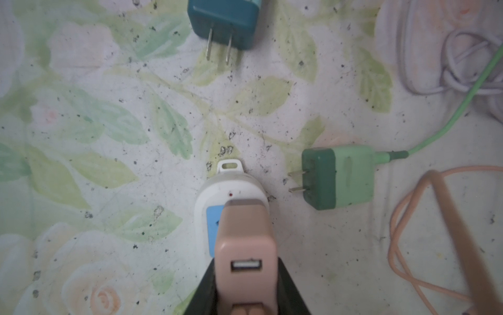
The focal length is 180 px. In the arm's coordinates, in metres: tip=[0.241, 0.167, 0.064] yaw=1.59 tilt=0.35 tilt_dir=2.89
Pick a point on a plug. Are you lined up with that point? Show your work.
Plug: pixel (245, 235)
Going straight down, the gripper lands at: (244, 267)
Gap right in the picture ≈ -0.001 m
Gap up in the picture ≈ 0.029 m
Picture right, in the arm's axes = (cos(yaw), sin(yaw)) = (cos(1.59), sin(1.59)) = (-0.019, 1.000)
Picture up, in the arm's axes = (-sin(yaw), cos(yaw)) = (-1.000, -0.019)
Move = gap right × picture right + gap up × picture up = -0.001 × (-0.019, 1.000) + 0.029 × (-1.000, -0.019) = (-0.029, -0.002) m
Target = tip + move = (0.241, 0.167) + (-0.029, -0.002) = (0.212, 0.165) m
Length of the move = √((-0.029)² + (-0.002)²) = 0.029 m
Lined up (within 0.02 m)? 0.029 ≥ 0.02, so no
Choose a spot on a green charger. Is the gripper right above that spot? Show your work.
Green charger: pixel (340, 177)
Going straight down, the gripper lands at: (244, 267)
Gap right in the picture ≈ 0.070 m
Gap up in the picture ≈ 0.040 m
Picture right, in the arm's axes = (cos(yaw), sin(yaw)) = (cos(1.59), sin(1.59)) = (-0.019, 1.000)
Picture up, in the arm's axes = (-sin(yaw), cos(yaw)) = (-1.000, -0.019)
Move = gap right × picture right + gap up × picture up = 0.070 × (-0.019, 1.000) + 0.040 × (-1.000, -0.019) = (-0.041, 0.069) m
Target = tip + move = (0.241, 0.167) + (-0.041, 0.069) = (0.200, 0.236) m
Length of the move = √((-0.041)² + 0.069²) = 0.080 m
Lined up (within 0.02 m)? 0.080 ≥ 0.02, so no
